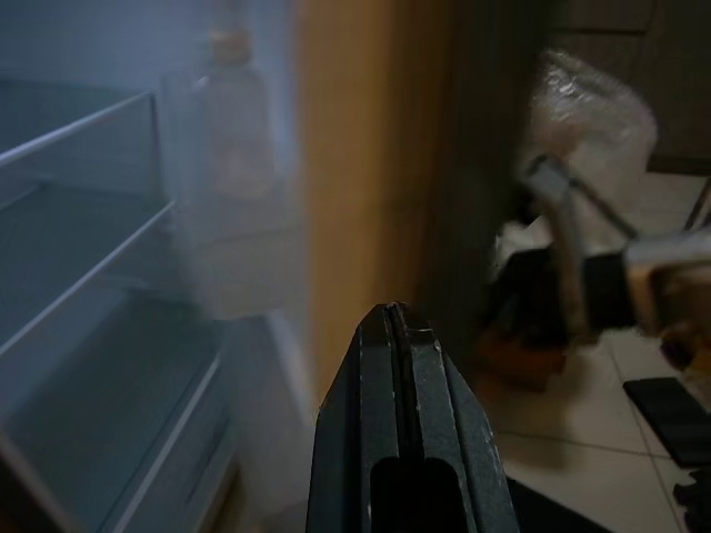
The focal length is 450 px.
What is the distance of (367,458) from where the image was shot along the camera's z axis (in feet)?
0.21

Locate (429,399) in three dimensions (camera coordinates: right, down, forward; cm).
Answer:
(1.2, 2.1, 7.2)

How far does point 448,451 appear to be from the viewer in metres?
0.06

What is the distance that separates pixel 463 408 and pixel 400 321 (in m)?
0.02

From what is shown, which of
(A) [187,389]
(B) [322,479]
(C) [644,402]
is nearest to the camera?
(B) [322,479]

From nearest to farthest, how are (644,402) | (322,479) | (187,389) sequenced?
(322,479)
(187,389)
(644,402)

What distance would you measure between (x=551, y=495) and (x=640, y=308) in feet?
2.21

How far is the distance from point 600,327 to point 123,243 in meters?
0.49

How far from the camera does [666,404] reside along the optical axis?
2.930 ft

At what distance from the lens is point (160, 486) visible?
0.54 m

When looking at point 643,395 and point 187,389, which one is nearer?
point 187,389

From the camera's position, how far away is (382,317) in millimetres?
91

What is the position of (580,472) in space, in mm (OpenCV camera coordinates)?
(422, 381, 813)

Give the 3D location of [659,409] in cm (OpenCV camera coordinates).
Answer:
(62.1, 28.8, 88.7)

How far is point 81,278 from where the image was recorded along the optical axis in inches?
18.44

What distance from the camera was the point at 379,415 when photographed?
0.07 m

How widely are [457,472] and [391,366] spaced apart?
0.84 inches

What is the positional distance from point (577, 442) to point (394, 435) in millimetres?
943

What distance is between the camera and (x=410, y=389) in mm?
74

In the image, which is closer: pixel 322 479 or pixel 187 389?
pixel 322 479

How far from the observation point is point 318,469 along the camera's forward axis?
0.07 meters

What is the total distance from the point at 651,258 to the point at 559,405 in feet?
2.42
